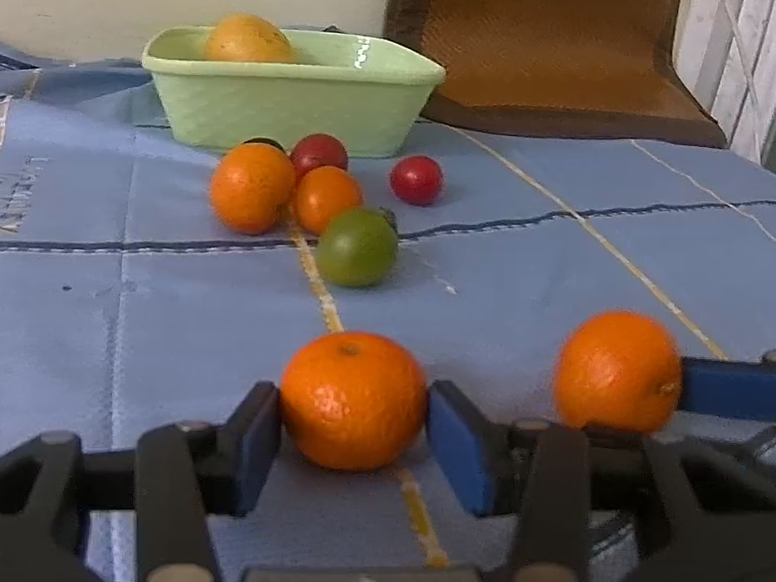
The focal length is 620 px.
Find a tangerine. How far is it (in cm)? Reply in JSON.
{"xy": [353, 392], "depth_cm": 14.6}
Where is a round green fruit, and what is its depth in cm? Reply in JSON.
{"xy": [358, 246], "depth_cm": 22.6}
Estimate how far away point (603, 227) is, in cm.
32.0
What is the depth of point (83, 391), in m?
0.169
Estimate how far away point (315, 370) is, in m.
0.151
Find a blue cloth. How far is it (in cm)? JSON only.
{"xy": [81, 291], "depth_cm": 21.0}
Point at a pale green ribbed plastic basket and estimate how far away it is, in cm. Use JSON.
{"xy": [358, 88], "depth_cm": 32.3}
